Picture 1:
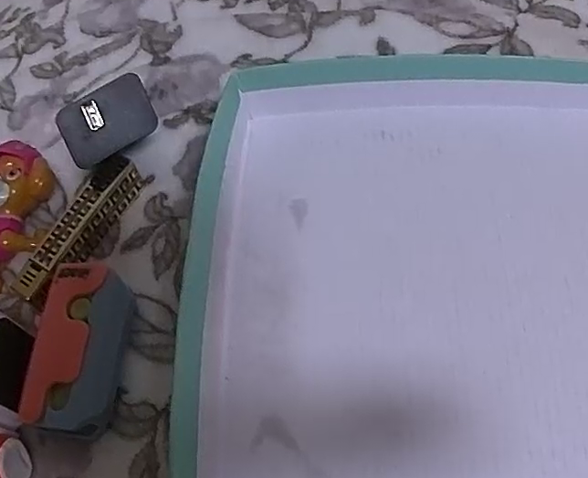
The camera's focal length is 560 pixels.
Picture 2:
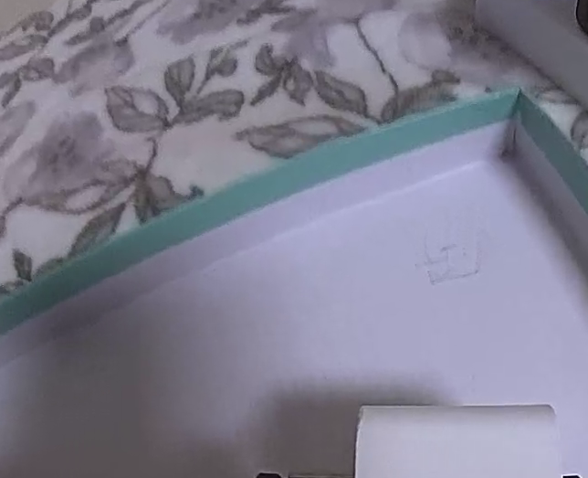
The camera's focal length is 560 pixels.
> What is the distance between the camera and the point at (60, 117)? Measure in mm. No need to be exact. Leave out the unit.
289
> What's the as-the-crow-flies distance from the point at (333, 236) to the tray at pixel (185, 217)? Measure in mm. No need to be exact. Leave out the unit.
51
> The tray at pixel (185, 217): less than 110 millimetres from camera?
No
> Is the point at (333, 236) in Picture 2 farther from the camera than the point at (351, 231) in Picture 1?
No
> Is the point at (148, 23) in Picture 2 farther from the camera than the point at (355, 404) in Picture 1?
Yes
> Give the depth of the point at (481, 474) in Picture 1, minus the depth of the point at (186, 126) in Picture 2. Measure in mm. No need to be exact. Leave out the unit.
-83
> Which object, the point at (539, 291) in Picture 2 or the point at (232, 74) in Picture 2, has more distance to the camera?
point at (232, 74) in Picture 2
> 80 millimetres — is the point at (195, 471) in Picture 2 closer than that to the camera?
No
